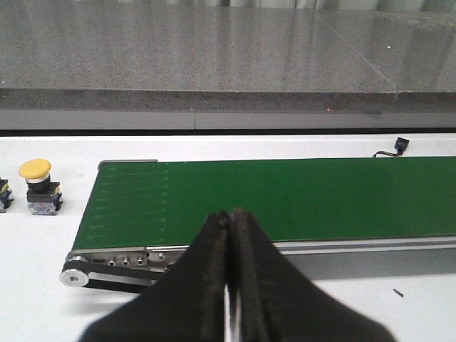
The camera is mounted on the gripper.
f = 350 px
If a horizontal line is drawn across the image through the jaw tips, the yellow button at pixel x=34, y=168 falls above it.
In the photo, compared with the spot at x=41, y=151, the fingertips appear lower.
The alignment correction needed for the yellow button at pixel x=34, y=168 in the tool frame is 24.8 centimetres left and 10.4 centimetres down.
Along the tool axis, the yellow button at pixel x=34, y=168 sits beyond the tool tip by 33.3 centimetres.
